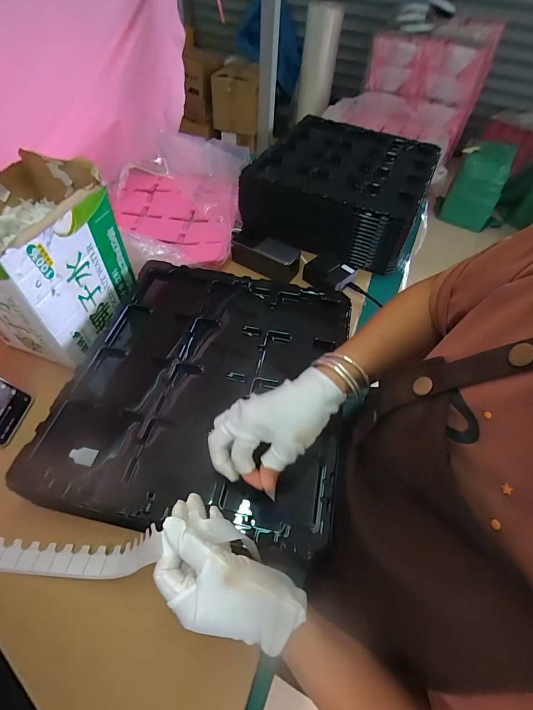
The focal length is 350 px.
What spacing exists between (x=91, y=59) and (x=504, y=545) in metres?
0.960

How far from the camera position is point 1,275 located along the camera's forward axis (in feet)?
1.230

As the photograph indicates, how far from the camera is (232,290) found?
551mm

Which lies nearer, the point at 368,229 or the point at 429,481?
the point at 429,481

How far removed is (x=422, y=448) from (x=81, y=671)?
39.0 cm

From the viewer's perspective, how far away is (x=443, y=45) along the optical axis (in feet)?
6.863

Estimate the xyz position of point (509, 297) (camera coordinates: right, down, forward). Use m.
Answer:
(0.180, -0.043, 0.259)

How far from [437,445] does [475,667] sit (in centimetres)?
13.5

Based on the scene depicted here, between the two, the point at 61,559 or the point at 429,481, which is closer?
the point at 429,481

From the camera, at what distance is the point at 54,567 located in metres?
0.372

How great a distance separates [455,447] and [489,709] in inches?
5.91

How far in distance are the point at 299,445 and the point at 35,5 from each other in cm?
81.4

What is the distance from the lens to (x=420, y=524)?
0.268 m

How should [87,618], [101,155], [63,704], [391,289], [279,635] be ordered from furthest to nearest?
[101,155], [391,289], [87,618], [63,704], [279,635]

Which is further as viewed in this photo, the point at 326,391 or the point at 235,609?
the point at 326,391

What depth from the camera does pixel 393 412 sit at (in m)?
0.318

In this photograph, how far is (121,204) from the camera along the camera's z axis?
78.2 centimetres

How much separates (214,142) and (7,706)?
35.27 inches

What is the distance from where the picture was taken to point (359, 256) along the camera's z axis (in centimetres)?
68.5

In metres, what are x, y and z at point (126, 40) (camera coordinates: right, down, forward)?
(-0.274, -0.616, 0.687)

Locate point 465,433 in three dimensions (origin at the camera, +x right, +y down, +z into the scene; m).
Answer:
(0.148, 0.058, 0.260)

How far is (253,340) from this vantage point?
0.501m

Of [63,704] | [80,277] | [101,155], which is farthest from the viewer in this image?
[101,155]
